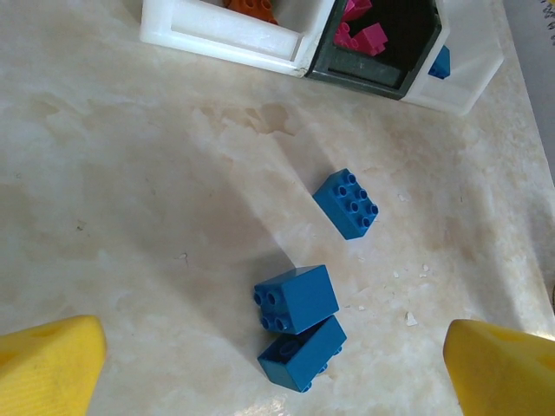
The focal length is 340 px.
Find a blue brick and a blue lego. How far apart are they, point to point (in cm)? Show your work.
Blue brick: pixel (293, 360), depth: about 19.6 cm
Blue lego: pixel (345, 203), depth: about 26.4 cm
Offset across the image: about 10.2 cm
Depth offset = 26.4 - 19.6 = 6.8 cm
Total distance = sqrt(offset across the image^2 + depth offset^2) = sqrt(10.2^2 + 6.8^2) = 12.3 cm
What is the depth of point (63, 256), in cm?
17.2
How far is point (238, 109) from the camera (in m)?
0.253
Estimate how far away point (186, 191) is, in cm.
21.7
